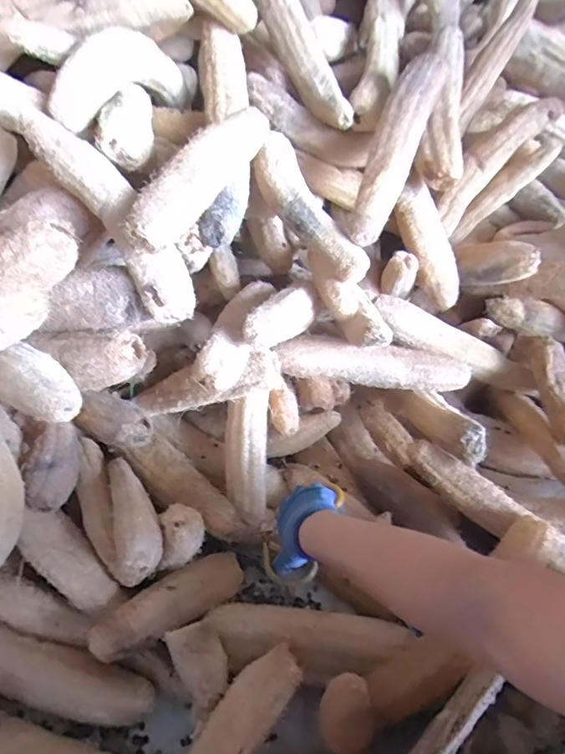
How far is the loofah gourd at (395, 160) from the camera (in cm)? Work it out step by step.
Endpoints: (430, 50), (356, 244)
Physical size ≈ 33.9 cm
Size in pixels = √((430 - 356)² + (244 - 50)²) = 208 px
Focal length ≈ 470 px
Distance = focal length × physical size / size in pixels = 470 × 33.9 / 208 = 76.6 cm
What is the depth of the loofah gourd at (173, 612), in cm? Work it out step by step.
Endpoints: (88, 646), (240, 567)
Physical size ≈ 23.8 cm
Size in pixels = √((240 - 88)² + (646 - 567)²) = 171 px
Distance = focal length × physical size / size in pixels = 470 × 23.8 / 171 = 65.4 cm
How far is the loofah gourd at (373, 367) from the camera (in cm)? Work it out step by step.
Endpoints: (276, 352), (471, 377)
Physical size ≈ 33.1 cm
Size in pixels = √((471 - 276)² + (377 - 352)²) = 197 px
Distance = focal length × physical size / size in pixels = 470 × 33.1 / 197 = 79.0 cm
